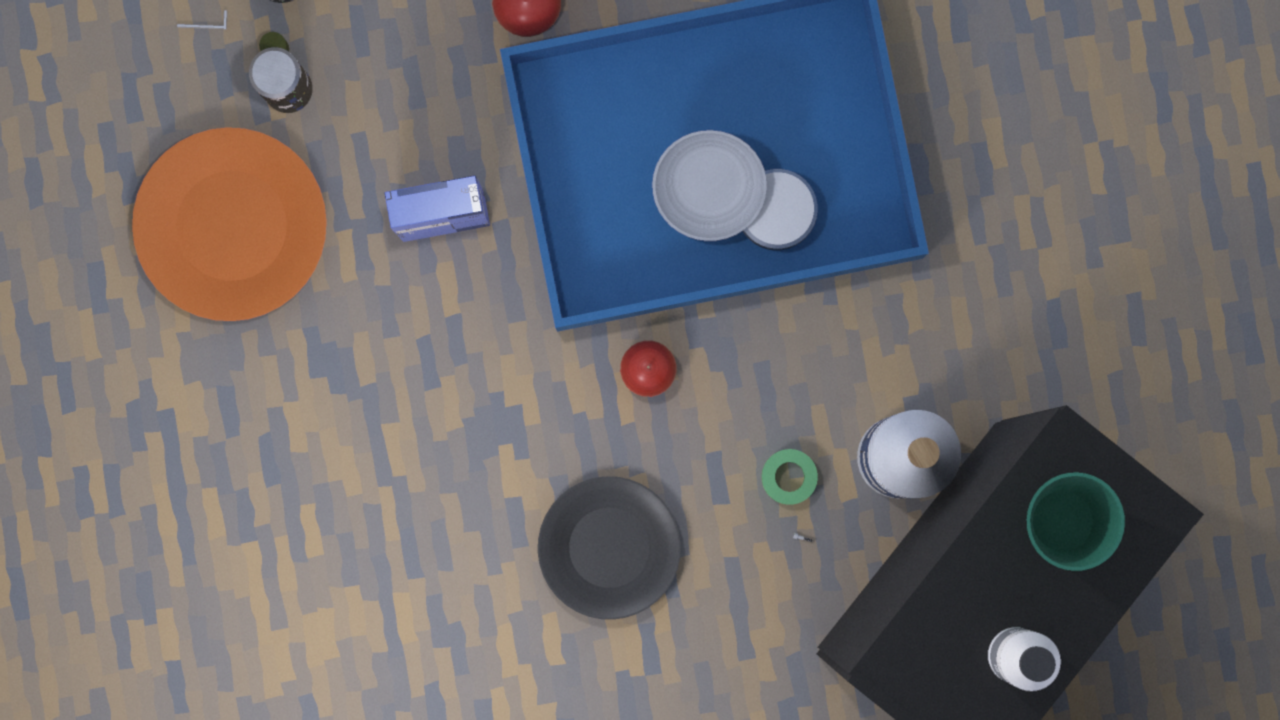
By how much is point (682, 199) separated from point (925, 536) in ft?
1.537

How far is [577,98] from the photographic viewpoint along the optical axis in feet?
11.146

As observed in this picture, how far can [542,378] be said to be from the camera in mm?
3387

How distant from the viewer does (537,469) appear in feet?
11.097

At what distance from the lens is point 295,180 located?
3382 millimetres

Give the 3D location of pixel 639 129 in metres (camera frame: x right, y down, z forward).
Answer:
(-0.001, -0.248, 3.396)

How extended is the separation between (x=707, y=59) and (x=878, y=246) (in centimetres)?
27.3

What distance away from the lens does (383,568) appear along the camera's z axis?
3.378 m

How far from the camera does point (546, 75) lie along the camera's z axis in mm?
3399

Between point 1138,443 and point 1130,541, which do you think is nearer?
point 1130,541

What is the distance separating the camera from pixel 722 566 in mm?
3378

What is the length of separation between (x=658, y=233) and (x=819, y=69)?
248mm

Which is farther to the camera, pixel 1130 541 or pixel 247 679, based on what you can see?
pixel 247 679

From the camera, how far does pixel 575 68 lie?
3399 mm

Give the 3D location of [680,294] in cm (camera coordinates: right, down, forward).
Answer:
(4.3, -7.0, 338.8)

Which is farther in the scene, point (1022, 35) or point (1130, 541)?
point (1022, 35)

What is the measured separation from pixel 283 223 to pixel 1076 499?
982 millimetres

